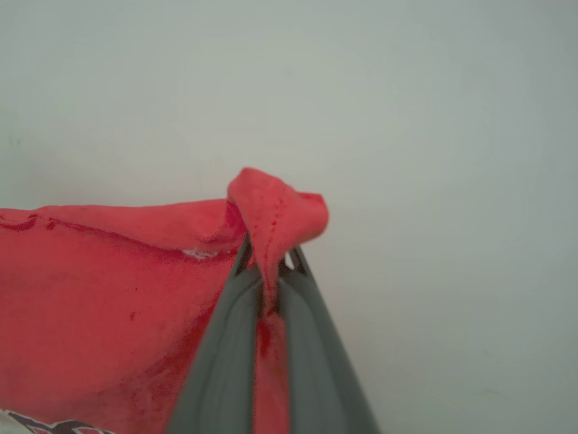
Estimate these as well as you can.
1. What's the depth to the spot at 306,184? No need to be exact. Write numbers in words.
ten inches
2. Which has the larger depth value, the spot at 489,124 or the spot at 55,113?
the spot at 55,113
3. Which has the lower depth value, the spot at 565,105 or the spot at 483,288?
the spot at 565,105
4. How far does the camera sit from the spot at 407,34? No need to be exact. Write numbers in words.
ten inches
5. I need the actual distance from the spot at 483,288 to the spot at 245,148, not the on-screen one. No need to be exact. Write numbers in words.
nine inches
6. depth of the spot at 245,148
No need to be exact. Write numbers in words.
ten inches
